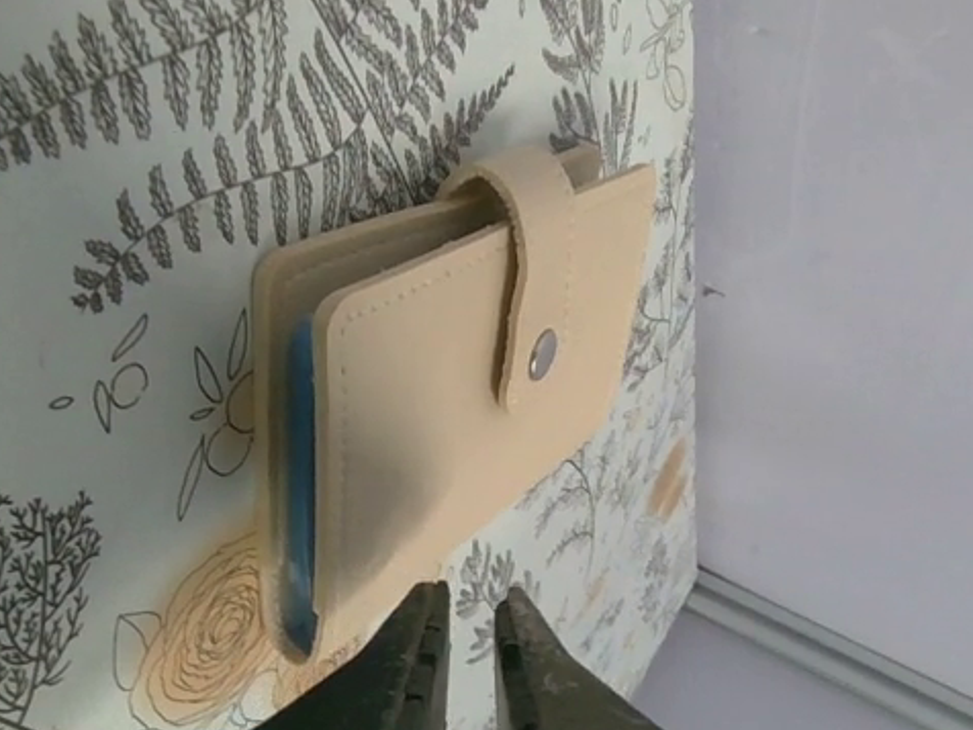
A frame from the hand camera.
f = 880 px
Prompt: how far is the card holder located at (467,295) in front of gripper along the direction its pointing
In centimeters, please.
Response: 3.2 cm more.

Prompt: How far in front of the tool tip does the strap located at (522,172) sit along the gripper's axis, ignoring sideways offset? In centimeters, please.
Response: Roughly 5.2 cm.

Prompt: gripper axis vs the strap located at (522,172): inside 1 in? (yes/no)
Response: No.

